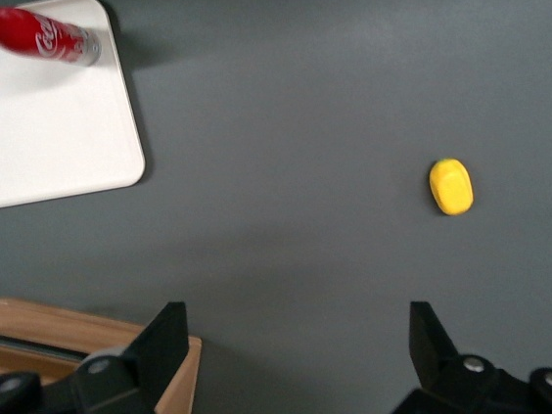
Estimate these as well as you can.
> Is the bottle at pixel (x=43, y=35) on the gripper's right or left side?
left
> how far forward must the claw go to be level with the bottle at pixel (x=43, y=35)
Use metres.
I'd say 0.280m.
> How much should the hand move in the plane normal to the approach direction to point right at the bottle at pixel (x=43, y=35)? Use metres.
It's 0.294m to the left and 0.177m up.
